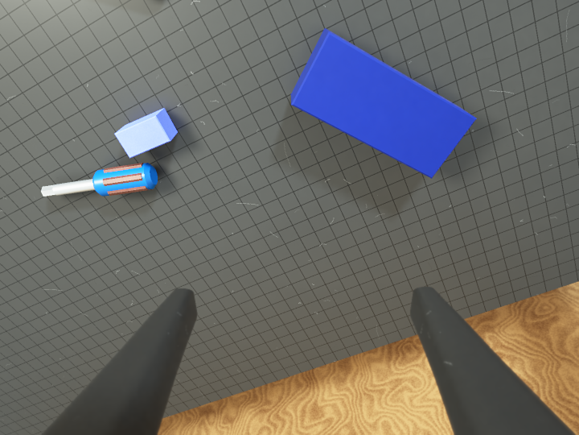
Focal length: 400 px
The point at (12, 420) is at a depth of 18 inches.
The block at (379, 105) lies at roughly 10 inches from the camera.
From where the picture was taken, the screwdriver at (110, 181) is about 12 inches away.
The point at (562, 255) is at a depth of 14 inches.
The depth of the point at (344, 43) is 9 inches.
The estimated depth of the point at (482, 276) from the camera is 14 inches.
The screwdriver at (110, 181) and the block at (379, 105) are 8 inches apart.
